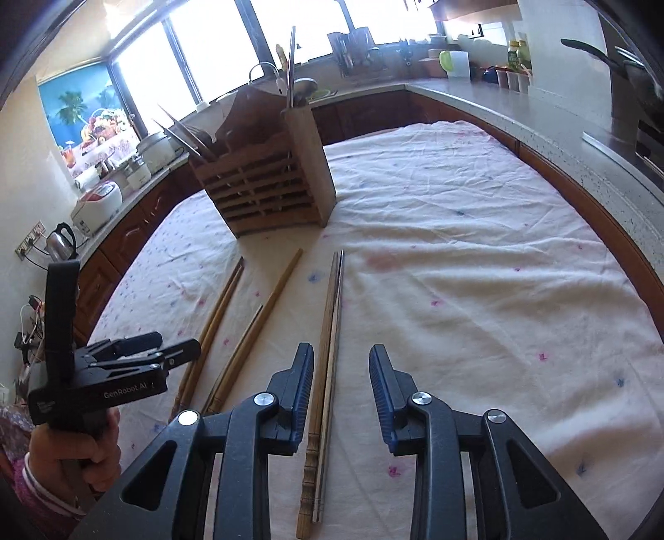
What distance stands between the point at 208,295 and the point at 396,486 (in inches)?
10.10

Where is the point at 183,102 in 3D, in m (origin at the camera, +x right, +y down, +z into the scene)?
(-1.295, -1.536, 1.447)

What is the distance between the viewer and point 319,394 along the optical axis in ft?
0.512

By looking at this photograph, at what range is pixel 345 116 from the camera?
1.061 m

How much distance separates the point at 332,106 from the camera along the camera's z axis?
1019mm

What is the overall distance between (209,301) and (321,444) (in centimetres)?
19.5

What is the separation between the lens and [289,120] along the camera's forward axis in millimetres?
203

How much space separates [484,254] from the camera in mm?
192

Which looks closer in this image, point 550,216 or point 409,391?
point 409,391

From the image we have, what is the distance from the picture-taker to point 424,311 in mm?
177

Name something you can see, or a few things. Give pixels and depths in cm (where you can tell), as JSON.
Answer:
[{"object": "wooden chopstick", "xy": [324, 353], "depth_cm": 17.7}, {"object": "metal chopstick", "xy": [337, 324], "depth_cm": 19.1}, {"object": "kettle", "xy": [60, 245]}]

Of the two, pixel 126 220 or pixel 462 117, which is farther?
pixel 126 220

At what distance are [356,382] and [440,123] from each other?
0.544 metres

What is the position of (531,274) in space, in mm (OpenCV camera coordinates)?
(157, -8, 163)

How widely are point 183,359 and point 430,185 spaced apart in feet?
1.069

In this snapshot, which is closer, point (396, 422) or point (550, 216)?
point (396, 422)

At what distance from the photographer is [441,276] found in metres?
0.192

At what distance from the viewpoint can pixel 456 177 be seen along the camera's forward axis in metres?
0.286
